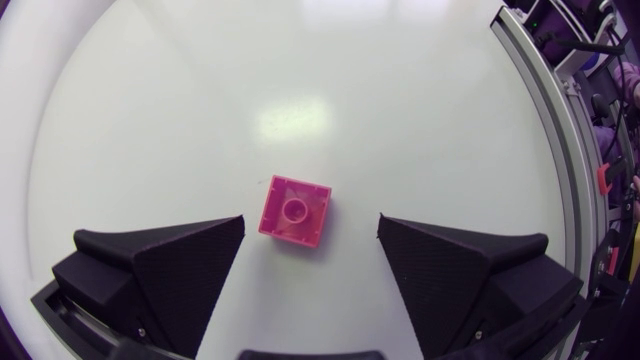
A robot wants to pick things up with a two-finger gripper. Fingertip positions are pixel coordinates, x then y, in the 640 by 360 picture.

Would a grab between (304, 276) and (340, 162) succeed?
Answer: Yes

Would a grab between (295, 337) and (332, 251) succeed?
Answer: No

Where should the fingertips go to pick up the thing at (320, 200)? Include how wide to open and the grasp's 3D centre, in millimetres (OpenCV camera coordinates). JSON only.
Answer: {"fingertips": [[254, 201], [344, 223]], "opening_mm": 55, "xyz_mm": [-7, 29, 129]}

